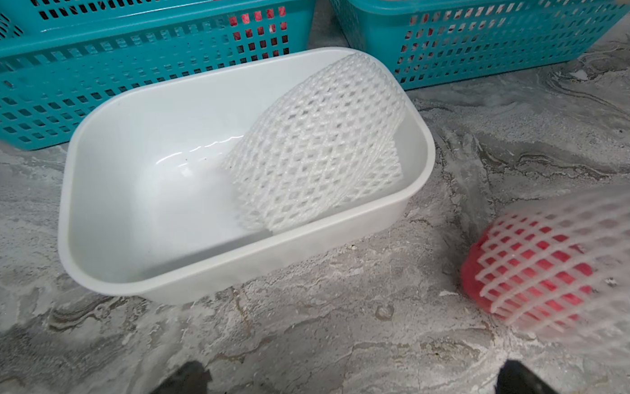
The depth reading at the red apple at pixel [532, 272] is 0.148 meters.
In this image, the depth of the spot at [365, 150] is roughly 0.210 meters.
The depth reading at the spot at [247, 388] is 0.200 meters.
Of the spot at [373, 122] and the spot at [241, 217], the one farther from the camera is the spot at [241, 217].
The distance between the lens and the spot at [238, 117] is 0.307 meters.
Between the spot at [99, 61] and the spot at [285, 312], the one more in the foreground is the spot at [285, 312].
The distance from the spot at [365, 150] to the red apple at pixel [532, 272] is 0.123 meters.
